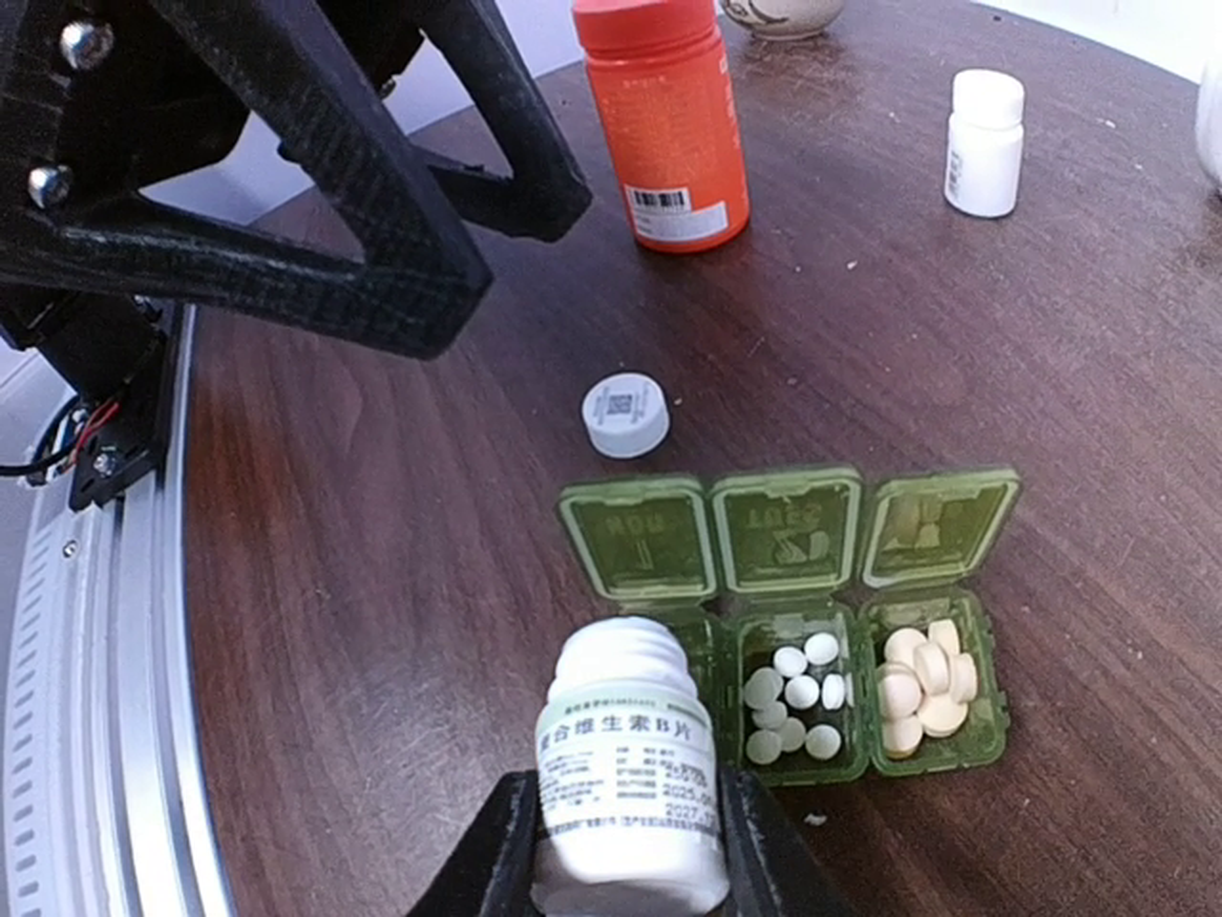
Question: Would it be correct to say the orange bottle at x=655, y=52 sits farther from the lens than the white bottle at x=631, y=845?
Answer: Yes.

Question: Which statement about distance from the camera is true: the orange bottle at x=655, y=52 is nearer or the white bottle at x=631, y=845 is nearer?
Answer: The white bottle is nearer.

